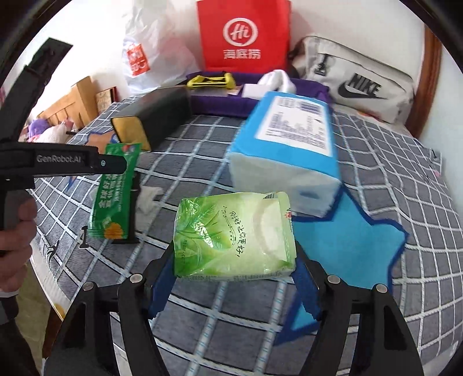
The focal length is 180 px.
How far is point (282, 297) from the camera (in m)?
0.112
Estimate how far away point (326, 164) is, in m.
0.121
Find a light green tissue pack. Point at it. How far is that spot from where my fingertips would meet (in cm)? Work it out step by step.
Where the fingertips would meet: pixel (236, 245), depth ≈ 12.9 cm
Light green tissue pack: pixel (234, 237), depth ≈ 10.1 cm
Ahead = object depth − fingertip depth = 10.1 − 12.9 = -2.8 cm
Right of the fingertips ≈ -0.1 cm
Down from the fingertips ≈ -1.3 cm
Total distance = √(ahead² + right² + down²) = √((-2.8)² + (-0.1)² + (-1.3)²) = 3.1 cm
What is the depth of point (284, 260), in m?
0.092
